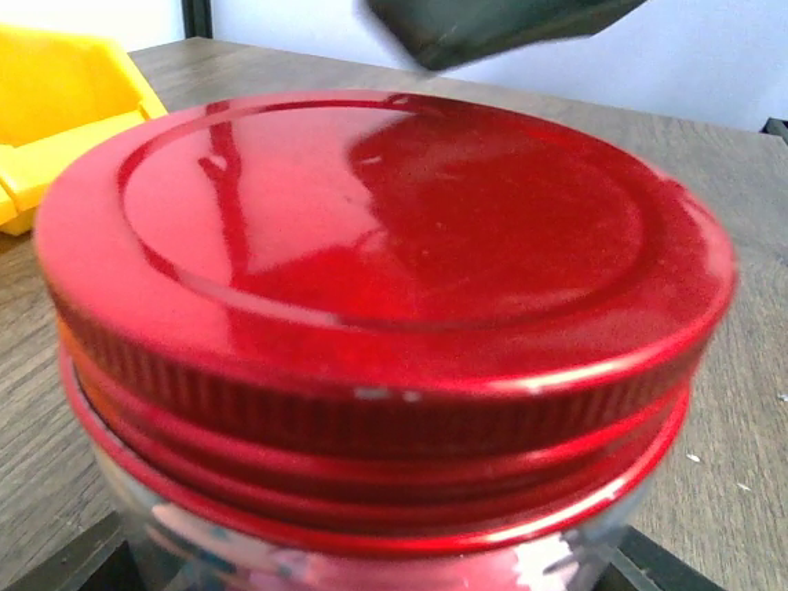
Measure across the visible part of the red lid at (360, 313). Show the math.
Physical size ≈ 5.7 cm
Edge pixels: (53, 299), (711, 331)
Size in pixels = sqrt((711 - 53)^2 + (331 - 299)^2) = 659 px
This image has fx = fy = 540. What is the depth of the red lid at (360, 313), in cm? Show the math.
Distance = focal length * physical size / size in pixels = 540 * 5.7 / 659 = 4.7 cm
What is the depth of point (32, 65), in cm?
33.7
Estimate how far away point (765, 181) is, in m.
0.41
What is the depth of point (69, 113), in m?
0.34
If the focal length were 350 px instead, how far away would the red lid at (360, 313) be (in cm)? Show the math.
Distance = focal length * physical size / size in pixels = 350 * 5.7 / 659 = 3.0 cm
